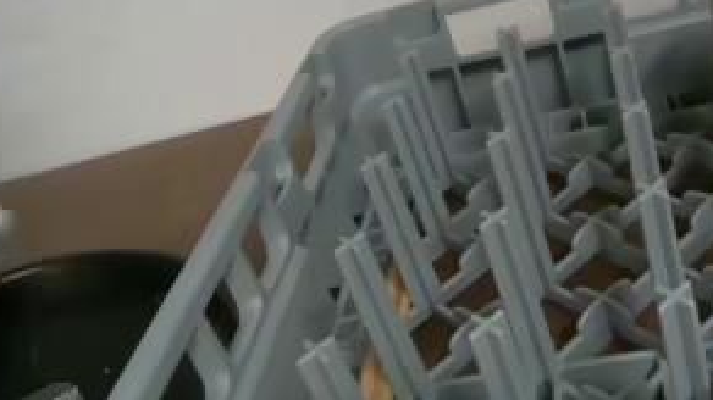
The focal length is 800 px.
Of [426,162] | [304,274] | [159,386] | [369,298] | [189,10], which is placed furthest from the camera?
[189,10]

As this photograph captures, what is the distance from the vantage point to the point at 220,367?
29.3 centimetres

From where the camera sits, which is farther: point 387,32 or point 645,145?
point 387,32

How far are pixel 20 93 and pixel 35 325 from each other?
0.865 ft

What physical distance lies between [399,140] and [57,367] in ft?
0.727

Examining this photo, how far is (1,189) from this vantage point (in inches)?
28.83

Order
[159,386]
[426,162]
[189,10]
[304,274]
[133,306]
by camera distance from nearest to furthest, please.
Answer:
[159,386] < [304,274] < [426,162] < [133,306] < [189,10]

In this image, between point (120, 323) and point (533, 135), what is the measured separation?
0.827 ft

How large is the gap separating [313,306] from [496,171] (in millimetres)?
99

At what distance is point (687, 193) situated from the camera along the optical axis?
0.353m

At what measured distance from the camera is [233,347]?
30.7 centimetres

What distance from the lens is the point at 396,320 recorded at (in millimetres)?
305

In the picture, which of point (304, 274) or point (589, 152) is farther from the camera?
point (589, 152)

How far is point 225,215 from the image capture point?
1.050 ft

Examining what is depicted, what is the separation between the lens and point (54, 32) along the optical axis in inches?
25.80

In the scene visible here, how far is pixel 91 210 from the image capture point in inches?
24.72

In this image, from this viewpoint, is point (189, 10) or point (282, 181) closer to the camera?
point (282, 181)

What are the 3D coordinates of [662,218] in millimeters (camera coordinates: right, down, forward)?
(110, 7, 275)

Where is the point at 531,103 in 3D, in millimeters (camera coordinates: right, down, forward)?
(94, -51, 414)

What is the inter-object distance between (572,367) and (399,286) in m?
0.095

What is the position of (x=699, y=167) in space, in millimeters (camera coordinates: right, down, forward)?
(170, -16, 374)

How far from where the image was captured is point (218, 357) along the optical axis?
0.292 m

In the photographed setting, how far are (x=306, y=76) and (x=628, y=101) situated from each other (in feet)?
0.549
